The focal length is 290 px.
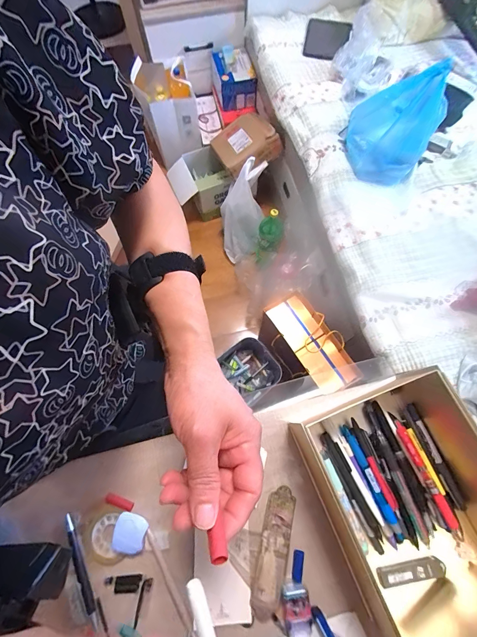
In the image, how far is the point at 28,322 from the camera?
6.45 inches

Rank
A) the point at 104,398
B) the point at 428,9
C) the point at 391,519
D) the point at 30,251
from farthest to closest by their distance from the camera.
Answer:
the point at 428,9 → the point at 391,519 → the point at 104,398 → the point at 30,251

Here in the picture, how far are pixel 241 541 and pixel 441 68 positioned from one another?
3.481 ft

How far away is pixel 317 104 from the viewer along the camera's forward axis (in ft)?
3.33

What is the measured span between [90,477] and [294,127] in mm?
1178

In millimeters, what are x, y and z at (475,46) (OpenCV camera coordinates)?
(788, -904, 962)

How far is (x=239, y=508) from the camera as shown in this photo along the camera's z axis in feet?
0.67

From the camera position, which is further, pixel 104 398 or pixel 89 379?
pixel 104 398

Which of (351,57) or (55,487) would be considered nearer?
(55,487)

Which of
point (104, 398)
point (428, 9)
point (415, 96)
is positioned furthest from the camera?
point (428, 9)

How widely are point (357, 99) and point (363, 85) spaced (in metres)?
0.05

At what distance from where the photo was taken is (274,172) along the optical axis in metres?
1.25

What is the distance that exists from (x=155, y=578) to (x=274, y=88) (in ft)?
4.74

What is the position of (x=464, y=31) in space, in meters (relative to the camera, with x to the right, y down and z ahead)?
(0.746, -0.944, 0.955)

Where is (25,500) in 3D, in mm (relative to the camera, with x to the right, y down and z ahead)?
(-283, 241, 384)

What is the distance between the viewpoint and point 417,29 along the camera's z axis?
108.6cm

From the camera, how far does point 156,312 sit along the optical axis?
0.839 feet

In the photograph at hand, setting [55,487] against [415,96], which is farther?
[415,96]

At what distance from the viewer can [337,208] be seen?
908mm

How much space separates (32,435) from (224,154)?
4.118 feet

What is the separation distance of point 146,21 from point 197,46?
8.54 inches

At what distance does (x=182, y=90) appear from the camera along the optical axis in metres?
1.28

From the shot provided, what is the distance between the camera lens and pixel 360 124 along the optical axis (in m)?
0.90
